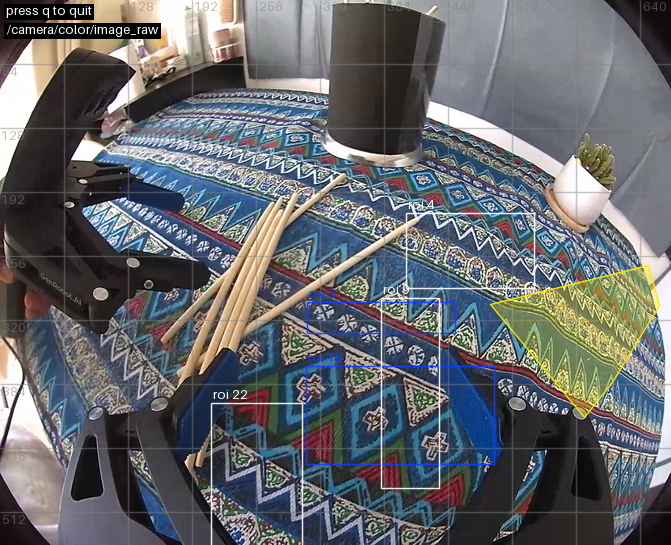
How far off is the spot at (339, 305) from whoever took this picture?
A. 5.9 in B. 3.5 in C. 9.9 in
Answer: A
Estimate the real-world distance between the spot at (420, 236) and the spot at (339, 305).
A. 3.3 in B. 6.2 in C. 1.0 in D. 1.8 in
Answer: A
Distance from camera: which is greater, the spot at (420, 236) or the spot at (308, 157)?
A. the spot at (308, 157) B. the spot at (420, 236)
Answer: A
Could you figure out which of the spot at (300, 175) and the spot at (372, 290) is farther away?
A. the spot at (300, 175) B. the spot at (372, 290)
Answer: A
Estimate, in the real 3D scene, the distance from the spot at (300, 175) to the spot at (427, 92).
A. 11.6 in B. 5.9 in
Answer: B
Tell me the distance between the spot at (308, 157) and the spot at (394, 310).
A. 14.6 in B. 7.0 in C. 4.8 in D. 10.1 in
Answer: B
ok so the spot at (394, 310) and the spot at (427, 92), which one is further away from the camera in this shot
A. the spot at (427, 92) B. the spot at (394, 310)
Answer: A
